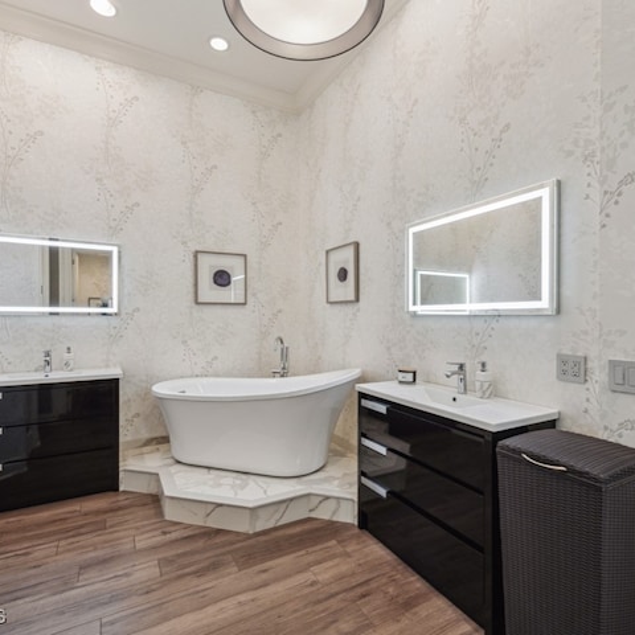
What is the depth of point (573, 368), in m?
1.686
